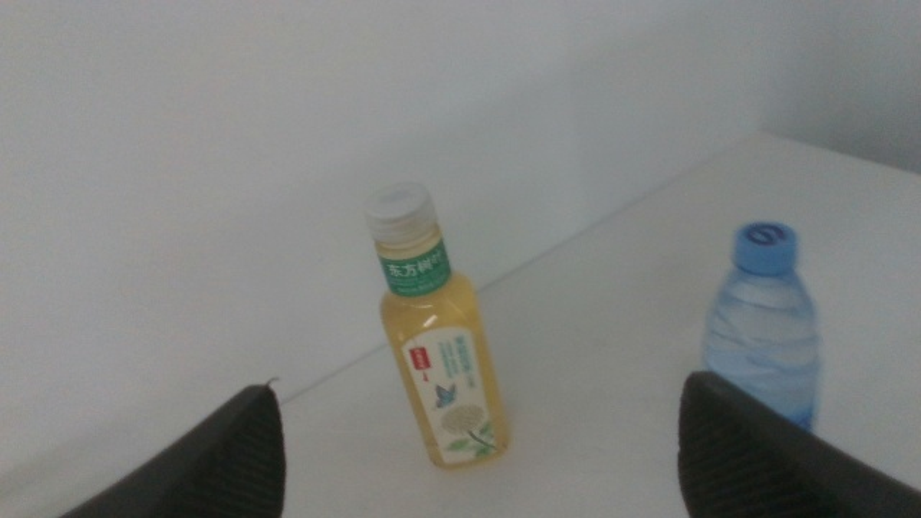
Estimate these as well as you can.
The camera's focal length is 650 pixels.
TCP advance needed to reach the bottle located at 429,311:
243 mm.
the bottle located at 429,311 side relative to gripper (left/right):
Left.
